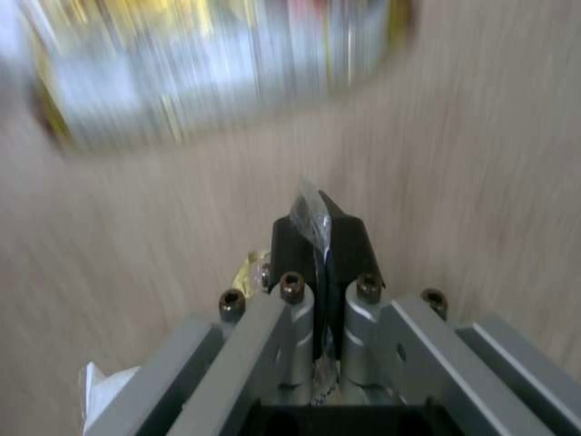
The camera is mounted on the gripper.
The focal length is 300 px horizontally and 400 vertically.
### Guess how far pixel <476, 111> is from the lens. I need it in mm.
roughly 138 millimeters

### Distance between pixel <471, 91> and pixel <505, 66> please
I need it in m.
roughly 0.021 meters

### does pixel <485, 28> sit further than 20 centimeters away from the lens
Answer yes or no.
no

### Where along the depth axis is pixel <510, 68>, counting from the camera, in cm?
roughly 14.1 centimeters

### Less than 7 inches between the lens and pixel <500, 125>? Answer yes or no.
yes

